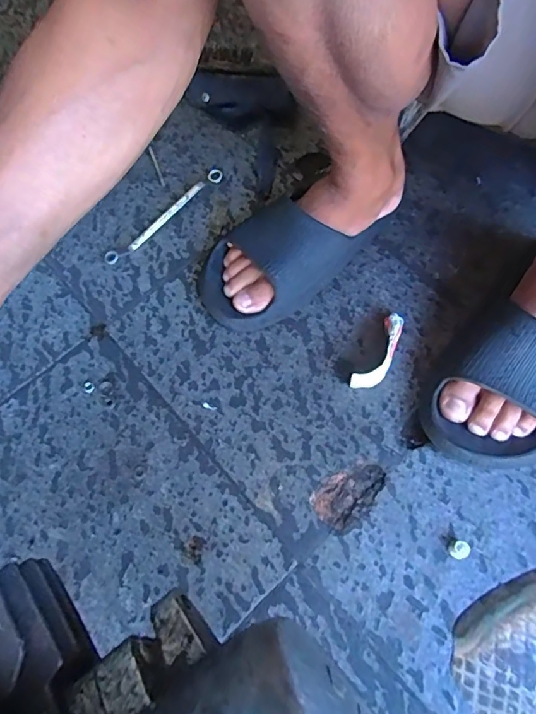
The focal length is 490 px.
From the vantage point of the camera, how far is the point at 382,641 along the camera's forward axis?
0.417m

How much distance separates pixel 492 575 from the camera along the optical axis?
0.436 meters

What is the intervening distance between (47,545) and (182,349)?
0.706 feet

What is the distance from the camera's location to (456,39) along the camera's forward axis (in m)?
0.294

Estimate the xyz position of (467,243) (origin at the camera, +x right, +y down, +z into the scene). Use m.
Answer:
(0.225, -0.131, 0.566)

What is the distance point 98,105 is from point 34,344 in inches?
11.68

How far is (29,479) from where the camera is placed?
1.488 feet

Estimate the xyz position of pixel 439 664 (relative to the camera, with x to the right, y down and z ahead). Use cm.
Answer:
(12.9, 23.4, 41.4)

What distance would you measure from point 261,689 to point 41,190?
0.266 meters

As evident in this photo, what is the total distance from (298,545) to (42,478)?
240mm

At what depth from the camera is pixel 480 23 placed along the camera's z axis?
271 mm

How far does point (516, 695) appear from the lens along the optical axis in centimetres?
16.4

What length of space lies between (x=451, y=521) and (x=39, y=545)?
359 millimetres

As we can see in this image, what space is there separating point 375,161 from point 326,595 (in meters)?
0.379

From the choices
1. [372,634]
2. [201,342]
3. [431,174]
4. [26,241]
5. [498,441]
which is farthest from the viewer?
[431,174]

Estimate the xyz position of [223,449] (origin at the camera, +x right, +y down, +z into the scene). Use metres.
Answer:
(-0.044, 0.085, 0.471)

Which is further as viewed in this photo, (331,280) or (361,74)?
(331,280)

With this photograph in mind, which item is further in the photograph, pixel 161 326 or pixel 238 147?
pixel 238 147

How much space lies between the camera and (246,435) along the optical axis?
0.476m

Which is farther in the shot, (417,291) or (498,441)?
(417,291)

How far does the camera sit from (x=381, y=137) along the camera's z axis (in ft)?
1.350

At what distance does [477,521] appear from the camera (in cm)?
45.4

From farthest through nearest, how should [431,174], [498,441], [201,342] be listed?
[431,174] > [201,342] > [498,441]
